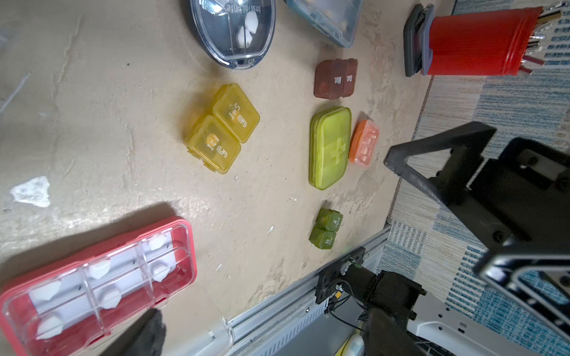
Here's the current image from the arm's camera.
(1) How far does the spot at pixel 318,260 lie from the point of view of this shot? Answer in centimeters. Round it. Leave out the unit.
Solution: 43
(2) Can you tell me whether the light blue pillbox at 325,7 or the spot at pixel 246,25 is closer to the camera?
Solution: spot at pixel 246,25
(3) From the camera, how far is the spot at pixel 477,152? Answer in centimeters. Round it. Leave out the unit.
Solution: 20
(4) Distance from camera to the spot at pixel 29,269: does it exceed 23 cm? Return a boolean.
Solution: False
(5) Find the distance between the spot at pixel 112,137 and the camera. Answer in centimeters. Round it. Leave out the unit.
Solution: 14
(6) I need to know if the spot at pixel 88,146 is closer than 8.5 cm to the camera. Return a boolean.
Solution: False
